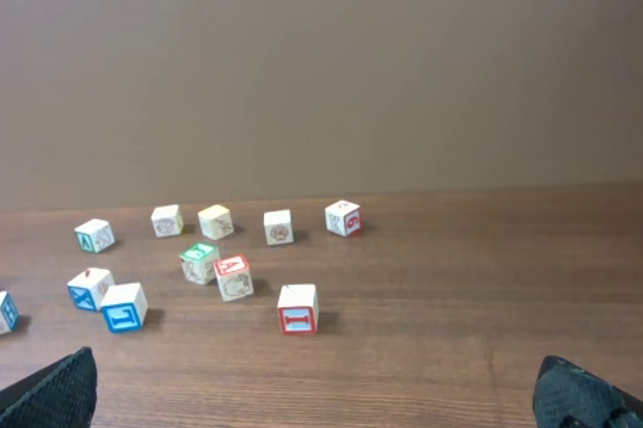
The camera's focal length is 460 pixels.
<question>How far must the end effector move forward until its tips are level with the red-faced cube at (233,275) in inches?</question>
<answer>11.6 inches</answer>
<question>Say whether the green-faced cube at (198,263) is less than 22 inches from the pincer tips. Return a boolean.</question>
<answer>true</answer>
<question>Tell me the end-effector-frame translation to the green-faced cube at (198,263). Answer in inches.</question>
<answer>4.7 inches to the left, 6.6 inches down and 12.7 inches forward</answer>
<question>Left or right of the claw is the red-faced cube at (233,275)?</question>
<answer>left</answer>
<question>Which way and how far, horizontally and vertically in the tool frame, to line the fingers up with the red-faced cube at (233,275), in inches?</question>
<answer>3.1 inches to the left and 6.4 inches down</answer>
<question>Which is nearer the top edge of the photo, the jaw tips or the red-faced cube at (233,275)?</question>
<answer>the red-faced cube at (233,275)</answer>
